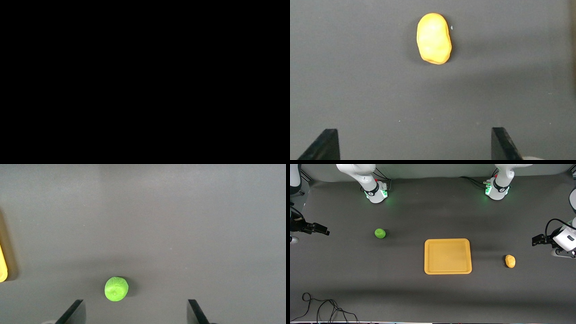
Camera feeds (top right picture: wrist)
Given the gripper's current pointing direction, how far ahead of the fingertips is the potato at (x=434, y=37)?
Looks like 28.6cm.
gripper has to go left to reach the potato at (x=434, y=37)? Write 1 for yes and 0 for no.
0
